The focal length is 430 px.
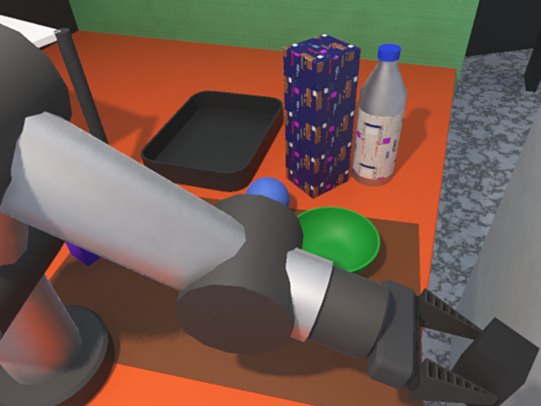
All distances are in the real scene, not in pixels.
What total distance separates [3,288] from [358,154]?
0.517 meters

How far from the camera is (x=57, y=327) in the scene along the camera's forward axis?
420 mm

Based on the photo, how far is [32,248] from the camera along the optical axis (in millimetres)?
364

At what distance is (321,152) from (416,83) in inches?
18.29

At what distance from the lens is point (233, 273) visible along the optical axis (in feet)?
1.075

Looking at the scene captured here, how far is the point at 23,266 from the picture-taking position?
35.3 cm

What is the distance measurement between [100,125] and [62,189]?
1.251 feet

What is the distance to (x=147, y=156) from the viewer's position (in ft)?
2.506

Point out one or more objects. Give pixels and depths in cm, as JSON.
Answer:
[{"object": "box", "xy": [320, 112], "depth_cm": 59.6}, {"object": "bowl", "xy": [340, 237], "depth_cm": 61.4}, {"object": "bottle", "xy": [379, 119], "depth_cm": 63.1}, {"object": "tray", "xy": [216, 140], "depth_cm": 83.1}]

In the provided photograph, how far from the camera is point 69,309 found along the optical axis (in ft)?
1.654

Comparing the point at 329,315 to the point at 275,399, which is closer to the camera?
the point at 329,315

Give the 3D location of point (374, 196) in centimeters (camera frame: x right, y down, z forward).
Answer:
(16.5, -1.0, 69.1)

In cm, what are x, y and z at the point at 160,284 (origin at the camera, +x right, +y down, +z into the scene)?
(-14.5, 10.8, 57.2)

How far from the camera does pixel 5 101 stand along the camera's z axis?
0.834ft

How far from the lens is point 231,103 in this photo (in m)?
0.912

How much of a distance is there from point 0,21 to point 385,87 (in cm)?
52.3
